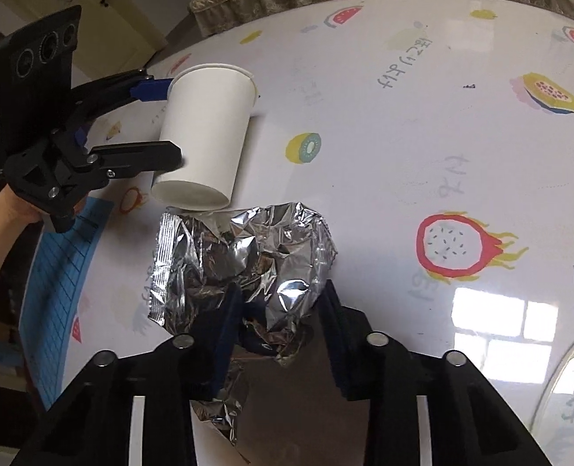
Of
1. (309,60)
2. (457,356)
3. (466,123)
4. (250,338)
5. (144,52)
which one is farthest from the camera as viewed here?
(144,52)

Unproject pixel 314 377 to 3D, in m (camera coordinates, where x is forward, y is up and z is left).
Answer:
(0.120, -0.071, -0.014)

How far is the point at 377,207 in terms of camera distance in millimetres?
139

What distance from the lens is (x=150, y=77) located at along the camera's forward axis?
0.177 meters

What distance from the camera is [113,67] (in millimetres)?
1918

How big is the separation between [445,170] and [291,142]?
0.343ft

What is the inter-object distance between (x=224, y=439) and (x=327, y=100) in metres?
0.240

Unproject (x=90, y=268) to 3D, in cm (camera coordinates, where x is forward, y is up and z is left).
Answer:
(25.0, -4.4, 22.6)

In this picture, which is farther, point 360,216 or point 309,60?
point 309,60

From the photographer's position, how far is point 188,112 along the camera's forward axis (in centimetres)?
15.5

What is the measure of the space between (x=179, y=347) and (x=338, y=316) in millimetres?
54

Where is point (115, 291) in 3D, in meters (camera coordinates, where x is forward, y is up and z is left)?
(0.211, -0.056, 0.159)

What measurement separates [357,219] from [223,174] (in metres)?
0.085

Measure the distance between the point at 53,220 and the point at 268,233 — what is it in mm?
227

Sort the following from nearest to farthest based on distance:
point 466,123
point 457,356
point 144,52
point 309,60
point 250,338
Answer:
point 457,356
point 250,338
point 466,123
point 309,60
point 144,52

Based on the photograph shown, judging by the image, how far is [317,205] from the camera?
6.12 inches

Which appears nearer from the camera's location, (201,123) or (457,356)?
(457,356)

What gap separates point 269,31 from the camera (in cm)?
27.6

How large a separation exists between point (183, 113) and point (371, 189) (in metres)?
0.127

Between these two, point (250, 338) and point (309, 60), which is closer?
point (250, 338)

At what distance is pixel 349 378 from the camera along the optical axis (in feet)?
0.221

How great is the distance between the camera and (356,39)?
20.1 cm

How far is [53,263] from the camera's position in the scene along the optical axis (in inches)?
12.70
